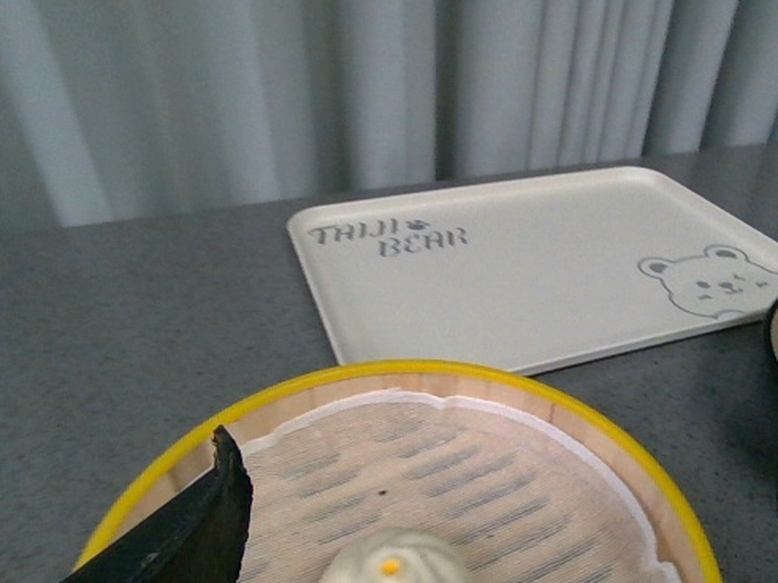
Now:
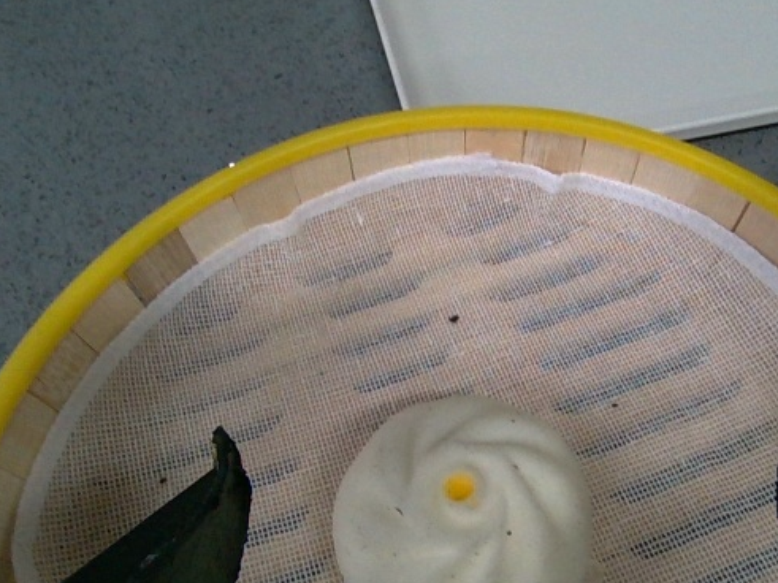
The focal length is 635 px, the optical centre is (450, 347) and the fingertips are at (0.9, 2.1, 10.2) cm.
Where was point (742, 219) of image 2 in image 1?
[552, 415]
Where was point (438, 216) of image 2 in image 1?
[368, 429]
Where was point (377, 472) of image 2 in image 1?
[340, 570]
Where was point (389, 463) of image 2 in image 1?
[347, 563]
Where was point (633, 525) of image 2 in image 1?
out of view
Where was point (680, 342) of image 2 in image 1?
[530, 495]
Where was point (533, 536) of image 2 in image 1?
out of view
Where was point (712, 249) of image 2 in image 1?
[541, 435]
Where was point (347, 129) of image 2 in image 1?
[310, 379]
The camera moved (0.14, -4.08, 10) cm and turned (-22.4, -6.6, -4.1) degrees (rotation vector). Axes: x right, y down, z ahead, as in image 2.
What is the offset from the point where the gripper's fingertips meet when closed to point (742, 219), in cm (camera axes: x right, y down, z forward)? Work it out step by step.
Same point in image 1: (552, 415)
Lens distortion: small
Corrected for the turn = (552, 415) rotated by (22.4, 6.6, 4.1) degrees = (638, 170)
Disparity in x = 638 - 742 = -104 px
Pixels from centre = 638 - 450 = 188 px
Depth = (focal length · move right - pixels from centre · move ahead) / disparity = (635 · 0.14 - 188 · 10) / (-104) = (88.9 - 1880) / (-104) = -1791.1 / (-104) = 17.2 cm
Right of the camera = (x - centre x) · depth / focal length = (742 - 450) · 17.2 / 635 = 7.9 cm
Down from the camera = (y - centre y) · depth / focal length = (219 - 347) · 17.2 / 635 = -3.5 cm
Offset = (right, down, depth) - fingertips = (7.9, -3.5, 17.2) - (0.9, 2.1, 10.2) = (7.0, -5.6, 7.0) cm
Between the fingers? no
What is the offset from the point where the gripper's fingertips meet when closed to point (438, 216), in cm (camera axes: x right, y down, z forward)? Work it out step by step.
Same point in image 1: (368, 429)
Lens distortion: small
Corrected for the turn = (368, 429) rotated by (22.4, 6.6, 4.1) degrees = (445, 173)
Disparity in y = 173 - 216 = -43 px
Pixels from centre = 173 - 347 = -174 px
Depth = (focal length · move down - pixels from centre · move ahead) / disparity = (635 · (-4.08) - (-174) · 10) / (-43) = (-2590.8 - (-1740)) / (-43) = -850.8 / (-43) = 19.8 cm
Right of the camera = (x - centre x) · depth / focal length = (438 - 450) · 19.8 / 635 = -0.4 cm
Down from the camera = (y - centre y) · depth / focal length = (216 - 347) · 19.8 / 635 = -4.1 cm
Offset = (right, down, depth) - fingertips = (-0.4, -4.1, 19.8) - (0.9, 2.1, 10.2) = (-1.3, -6.2, 9.6) cm
Between the fingers? no
